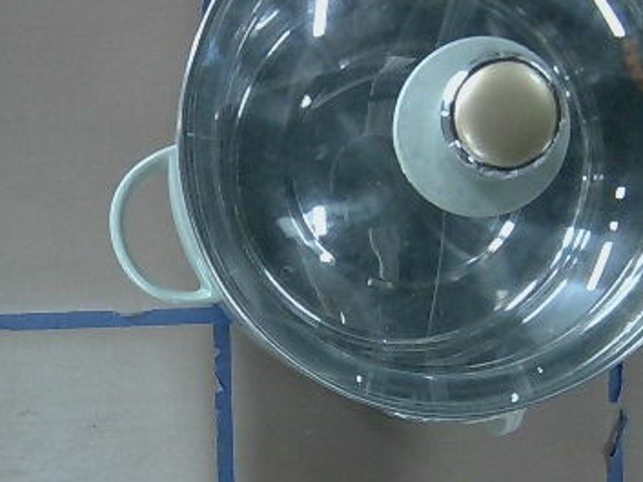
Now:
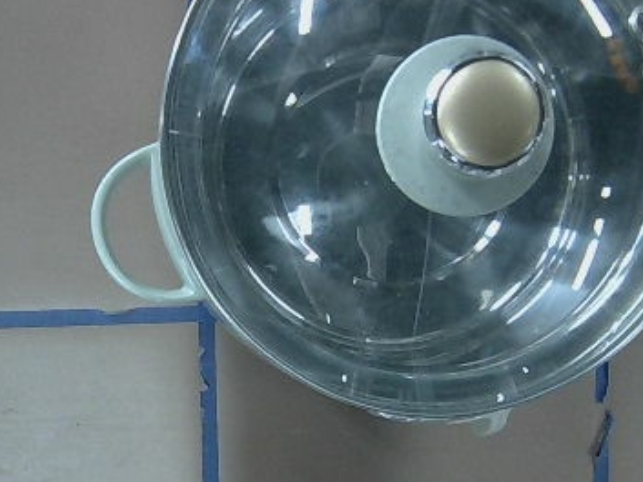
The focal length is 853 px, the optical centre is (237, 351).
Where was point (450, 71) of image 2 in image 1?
[467, 73]
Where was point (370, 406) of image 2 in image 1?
[386, 406]
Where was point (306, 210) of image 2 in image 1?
[322, 211]
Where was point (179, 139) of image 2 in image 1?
[196, 141]
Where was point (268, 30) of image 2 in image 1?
[284, 31]
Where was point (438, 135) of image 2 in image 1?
[455, 136]
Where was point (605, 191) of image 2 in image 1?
[620, 191]
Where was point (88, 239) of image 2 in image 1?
[105, 241]
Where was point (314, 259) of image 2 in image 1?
[329, 259]
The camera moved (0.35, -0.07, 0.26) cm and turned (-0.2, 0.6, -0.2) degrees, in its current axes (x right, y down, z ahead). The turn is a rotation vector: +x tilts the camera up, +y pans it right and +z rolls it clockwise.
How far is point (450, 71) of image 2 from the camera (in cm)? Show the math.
Match in image 1: (467, 73)
Lens distortion: small
Without the rotation = (467, 73) rotated by (0.2, -0.6, 0.2) degrees = (459, 71)
Parallax in x = 459 − 450 = 9 px, too small to triangulate
Depth by eye ≈ 30.4 cm
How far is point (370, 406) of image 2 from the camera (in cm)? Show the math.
Match in image 1: (386, 406)
Lens distortion: small
Without the rotation = (386, 406) rotated by (0.2, -0.6, 0.2) degrees = (377, 403)
Parallax in x = 377 − 370 = 7 px, too small to triangulate
Depth by eye ≈ 36.3 cm
